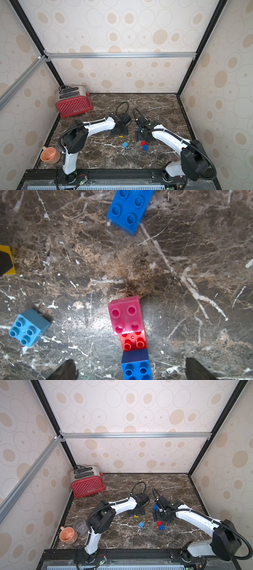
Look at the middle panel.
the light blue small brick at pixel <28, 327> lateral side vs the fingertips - left
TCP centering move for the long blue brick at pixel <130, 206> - left 0.001 m, up 0.106 m
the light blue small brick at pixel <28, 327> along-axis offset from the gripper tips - 0.057 m
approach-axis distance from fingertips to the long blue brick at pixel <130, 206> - 0.082 m
